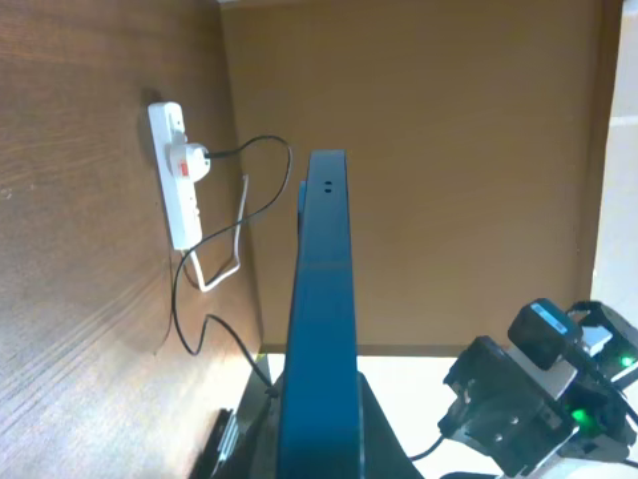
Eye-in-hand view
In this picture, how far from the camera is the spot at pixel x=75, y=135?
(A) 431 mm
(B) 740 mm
A

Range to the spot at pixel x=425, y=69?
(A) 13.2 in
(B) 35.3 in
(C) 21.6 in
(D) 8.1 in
B

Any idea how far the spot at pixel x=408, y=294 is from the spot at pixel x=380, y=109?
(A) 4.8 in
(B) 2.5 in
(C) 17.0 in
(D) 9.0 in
C

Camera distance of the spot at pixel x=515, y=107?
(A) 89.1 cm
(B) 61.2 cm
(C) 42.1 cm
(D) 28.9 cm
A

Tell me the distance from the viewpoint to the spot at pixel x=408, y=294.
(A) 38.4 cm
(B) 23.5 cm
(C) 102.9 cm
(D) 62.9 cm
C

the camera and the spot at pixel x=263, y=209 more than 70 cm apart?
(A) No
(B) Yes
B

